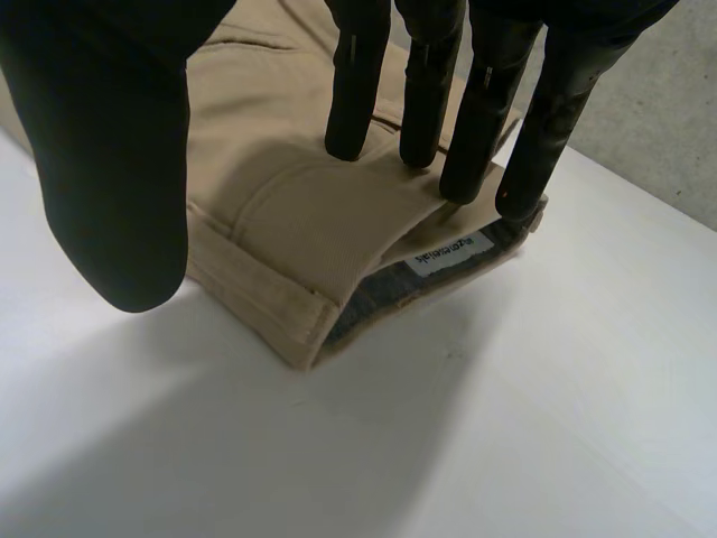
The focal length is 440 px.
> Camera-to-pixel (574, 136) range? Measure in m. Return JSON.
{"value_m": 0.61}
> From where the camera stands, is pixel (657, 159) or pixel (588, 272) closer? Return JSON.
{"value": "pixel (588, 272)"}
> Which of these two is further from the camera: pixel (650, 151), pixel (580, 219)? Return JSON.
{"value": "pixel (650, 151)"}
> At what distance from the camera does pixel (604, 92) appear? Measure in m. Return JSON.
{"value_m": 0.57}
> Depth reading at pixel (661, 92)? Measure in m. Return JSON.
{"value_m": 0.54}
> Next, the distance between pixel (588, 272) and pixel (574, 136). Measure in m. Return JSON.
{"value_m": 0.29}
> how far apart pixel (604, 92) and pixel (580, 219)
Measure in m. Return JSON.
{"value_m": 0.22}
